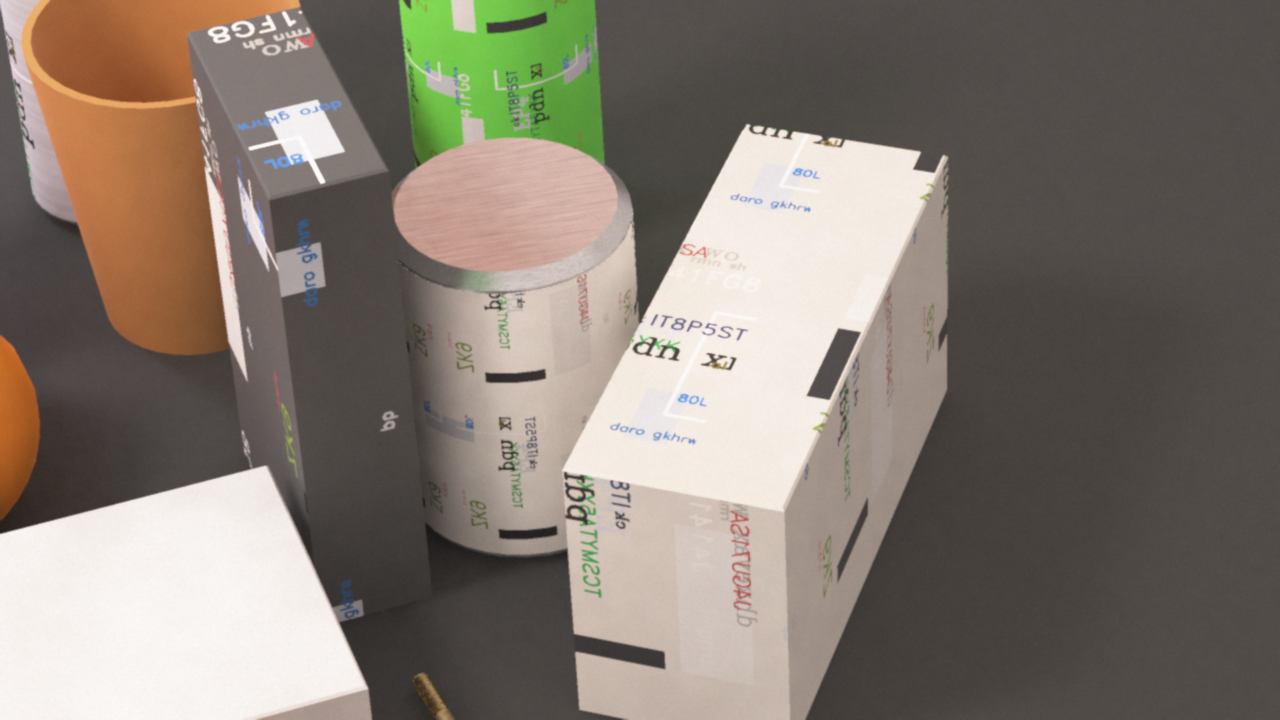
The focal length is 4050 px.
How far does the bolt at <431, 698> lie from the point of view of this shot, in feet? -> It's about 3.9 feet away.
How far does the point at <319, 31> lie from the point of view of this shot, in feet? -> About 4.8 feet from the camera.
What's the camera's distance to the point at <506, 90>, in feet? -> About 4.2 feet from the camera.
